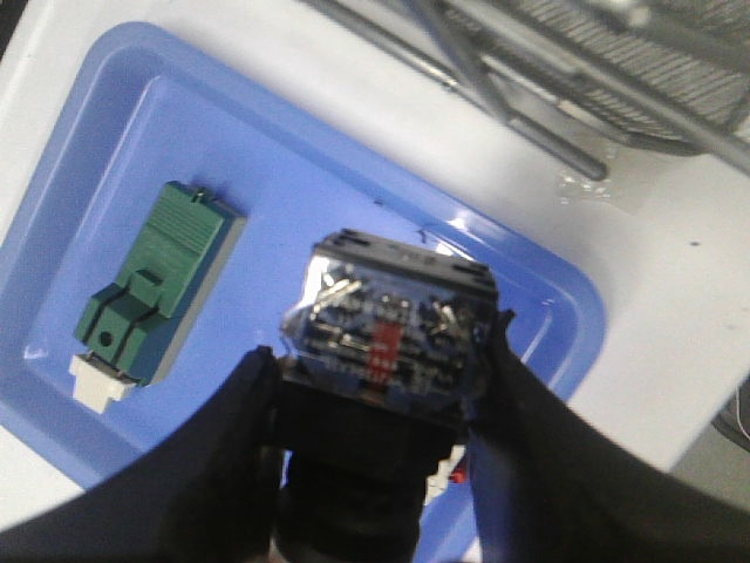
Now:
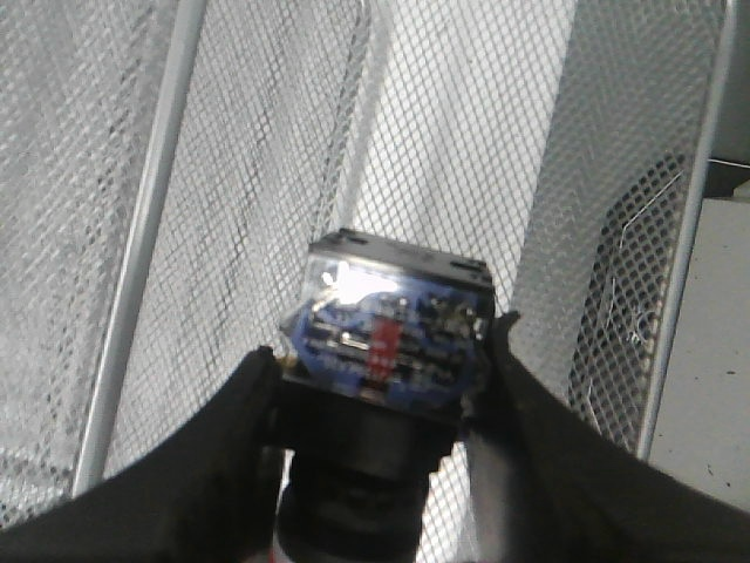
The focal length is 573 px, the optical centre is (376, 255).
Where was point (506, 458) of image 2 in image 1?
on the gripper
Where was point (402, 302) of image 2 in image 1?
moved
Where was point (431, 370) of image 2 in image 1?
moved
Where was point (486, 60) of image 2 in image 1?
out of view
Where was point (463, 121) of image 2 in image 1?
out of view
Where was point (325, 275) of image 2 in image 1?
moved
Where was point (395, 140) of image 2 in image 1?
out of view
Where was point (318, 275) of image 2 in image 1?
moved
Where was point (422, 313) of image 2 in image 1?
moved
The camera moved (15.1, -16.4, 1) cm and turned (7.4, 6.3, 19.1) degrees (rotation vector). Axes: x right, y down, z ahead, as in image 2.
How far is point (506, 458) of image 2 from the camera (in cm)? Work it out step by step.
In image 1: it moves with the camera, so can't triangulate
Estimated depth: about 8.9 cm
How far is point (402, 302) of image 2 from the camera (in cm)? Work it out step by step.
In image 1: it moved, so can't triangulate
Estimated depth: about 10.5 cm
